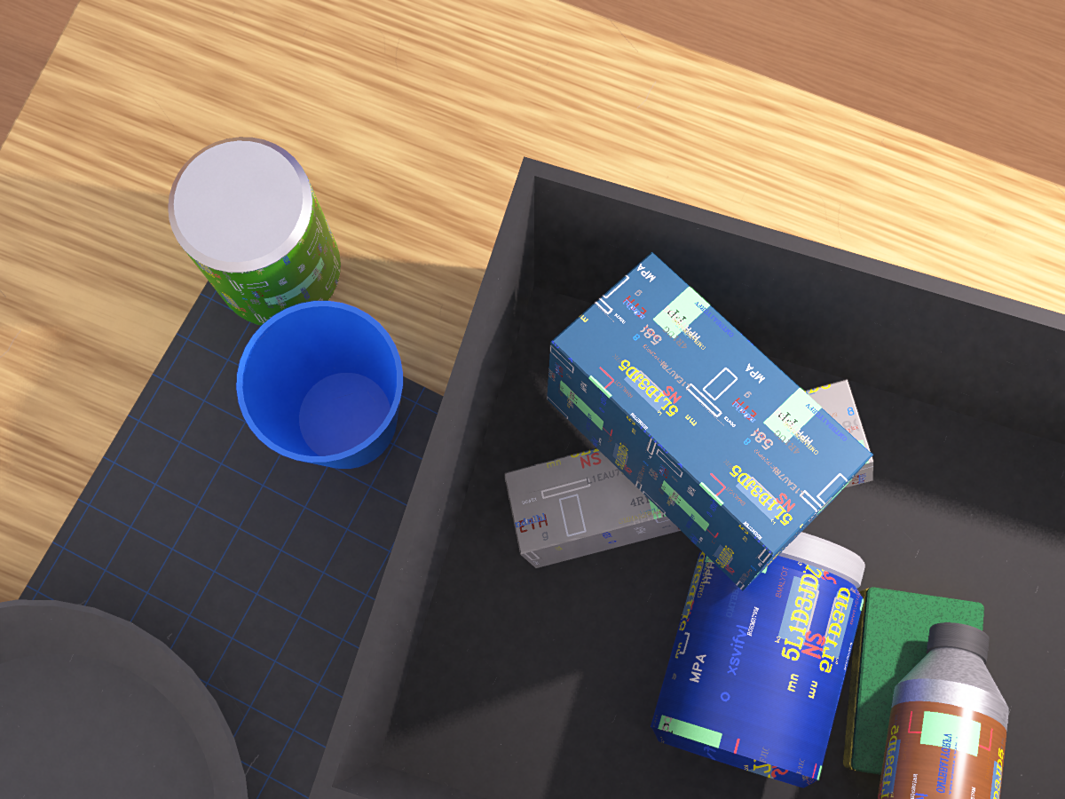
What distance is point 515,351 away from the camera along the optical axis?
0.747m

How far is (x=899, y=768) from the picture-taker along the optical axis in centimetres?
62.3

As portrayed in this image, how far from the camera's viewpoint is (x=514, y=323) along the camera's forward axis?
0.708 m

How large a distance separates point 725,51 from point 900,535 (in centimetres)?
99.4

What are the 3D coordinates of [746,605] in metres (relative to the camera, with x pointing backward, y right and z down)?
(-0.632, 0.106, 0.102)

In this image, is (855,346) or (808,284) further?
(855,346)

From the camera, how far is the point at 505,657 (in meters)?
0.708

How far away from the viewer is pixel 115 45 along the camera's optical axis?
793mm

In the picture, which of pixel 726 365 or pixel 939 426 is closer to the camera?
pixel 726 365

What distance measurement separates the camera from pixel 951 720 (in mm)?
621

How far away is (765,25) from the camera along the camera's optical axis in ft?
5.204

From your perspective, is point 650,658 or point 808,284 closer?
point 808,284

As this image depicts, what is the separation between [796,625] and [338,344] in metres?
0.286

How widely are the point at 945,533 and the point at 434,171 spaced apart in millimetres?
367

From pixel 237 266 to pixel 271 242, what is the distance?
0.069 feet

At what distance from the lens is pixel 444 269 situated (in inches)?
29.99

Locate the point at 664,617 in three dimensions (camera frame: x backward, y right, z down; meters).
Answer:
(-0.713, 0.074, 0.122)
